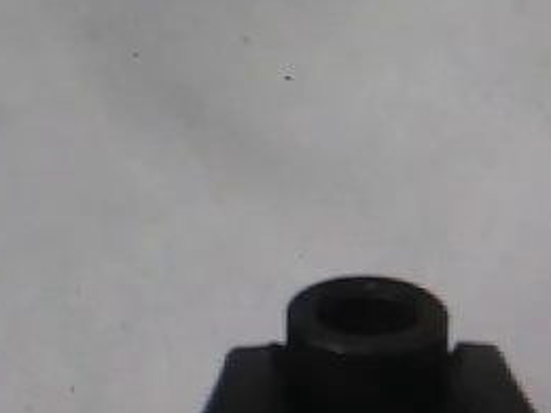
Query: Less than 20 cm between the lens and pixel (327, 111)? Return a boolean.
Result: False
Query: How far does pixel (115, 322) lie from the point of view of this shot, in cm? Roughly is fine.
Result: Approx. 34 cm
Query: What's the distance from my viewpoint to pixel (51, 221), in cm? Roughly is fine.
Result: Approx. 34 cm
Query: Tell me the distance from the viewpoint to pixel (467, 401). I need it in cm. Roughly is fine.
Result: Approx. 10 cm
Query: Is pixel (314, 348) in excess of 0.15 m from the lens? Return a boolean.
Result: False
